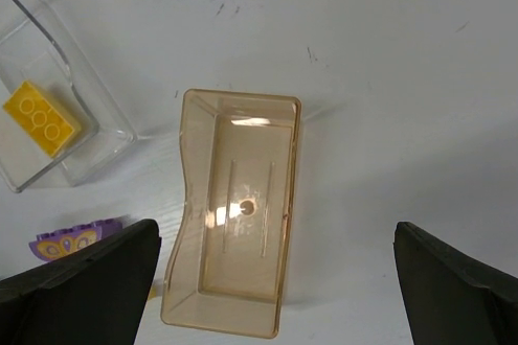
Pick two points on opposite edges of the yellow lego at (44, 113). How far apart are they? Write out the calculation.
Physical span ≈ 3.5 cm
Opposite edges: (26, 132), (56, 102)
Span in the image = √((56 − 26)² + (132 − 102)²) = 42 px
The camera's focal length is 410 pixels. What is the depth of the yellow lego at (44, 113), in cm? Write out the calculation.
Depth = focal length × physical span ÷ span in the image = 410 × 3.5 ÷ 42 = 34.2 cm
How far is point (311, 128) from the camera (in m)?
0.333
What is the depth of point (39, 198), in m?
0.353
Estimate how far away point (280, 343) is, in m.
0.331
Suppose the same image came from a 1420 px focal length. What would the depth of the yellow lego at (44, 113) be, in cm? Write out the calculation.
Depth = focal length × physical span ÷ span in the image = 1420 × 3.5 ÷ 42 = 118.3 cm
